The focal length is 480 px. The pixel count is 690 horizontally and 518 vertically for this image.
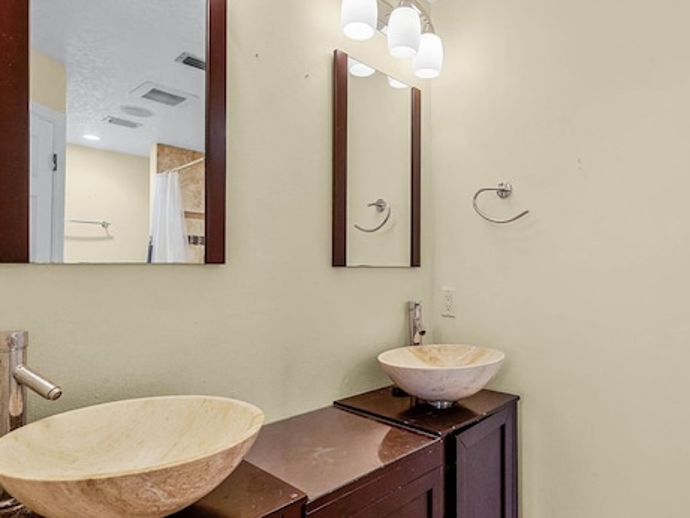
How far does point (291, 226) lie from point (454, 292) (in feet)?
2.56

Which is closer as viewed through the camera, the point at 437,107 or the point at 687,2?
the point at 687,2

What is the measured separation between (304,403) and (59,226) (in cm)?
83

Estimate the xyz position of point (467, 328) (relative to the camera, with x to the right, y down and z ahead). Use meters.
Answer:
(0.49, 0.28, 1.89)

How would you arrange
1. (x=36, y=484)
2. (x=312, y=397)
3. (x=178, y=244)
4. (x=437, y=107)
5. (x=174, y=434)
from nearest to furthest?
(x=36, y=484)
(x=174, y=434)
(x=178, y=244)
(x=312, y=397)
(x=437, y=107)

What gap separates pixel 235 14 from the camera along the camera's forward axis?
139cm

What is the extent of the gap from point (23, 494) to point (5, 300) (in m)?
0.46

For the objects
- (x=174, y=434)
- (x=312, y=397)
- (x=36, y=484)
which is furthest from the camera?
(x=312, y=397)

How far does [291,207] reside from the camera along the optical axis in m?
1.51

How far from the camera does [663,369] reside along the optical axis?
1390 millimetres

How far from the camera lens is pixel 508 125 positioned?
1769 millimetres

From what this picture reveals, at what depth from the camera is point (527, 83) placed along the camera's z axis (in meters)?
1.72

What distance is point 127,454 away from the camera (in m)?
1.03

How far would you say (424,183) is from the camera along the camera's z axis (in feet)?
6.53

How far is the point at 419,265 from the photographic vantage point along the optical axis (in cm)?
193

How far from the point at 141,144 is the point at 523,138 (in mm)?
1264

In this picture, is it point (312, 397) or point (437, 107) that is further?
point (437, 107)

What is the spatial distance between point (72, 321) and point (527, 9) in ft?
5.77

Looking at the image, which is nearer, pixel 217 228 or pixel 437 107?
pixel 217 228

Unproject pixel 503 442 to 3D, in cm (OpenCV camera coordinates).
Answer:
(53, 61, 156)

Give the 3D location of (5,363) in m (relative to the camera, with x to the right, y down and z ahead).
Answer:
(-0.67, 0.21, 1.01)

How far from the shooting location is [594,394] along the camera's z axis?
1.53 meters

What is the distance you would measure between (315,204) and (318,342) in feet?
1.47
